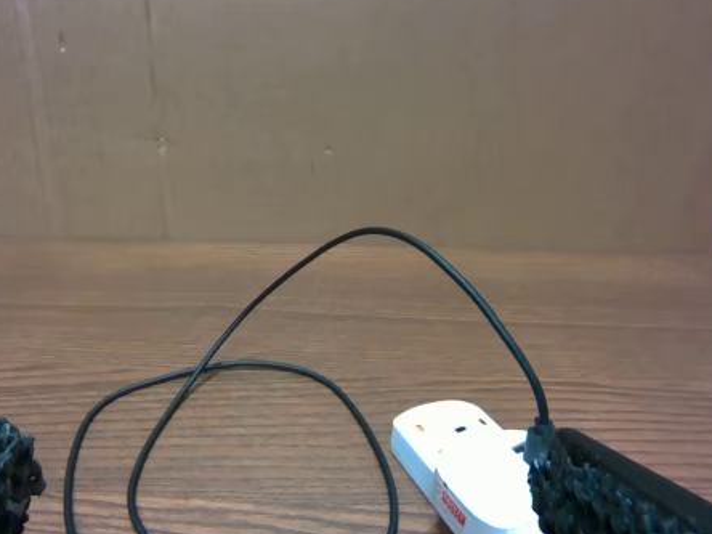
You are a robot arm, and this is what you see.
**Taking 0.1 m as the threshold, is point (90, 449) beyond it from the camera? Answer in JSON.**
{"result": true}

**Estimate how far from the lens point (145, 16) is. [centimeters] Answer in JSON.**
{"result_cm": 52.4}

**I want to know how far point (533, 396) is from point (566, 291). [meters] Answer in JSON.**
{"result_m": 0.194}

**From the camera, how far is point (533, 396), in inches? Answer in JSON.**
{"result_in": 15.8}

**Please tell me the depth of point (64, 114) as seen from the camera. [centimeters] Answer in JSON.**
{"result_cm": 55.6}

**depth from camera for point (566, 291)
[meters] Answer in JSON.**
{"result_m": 0.561}

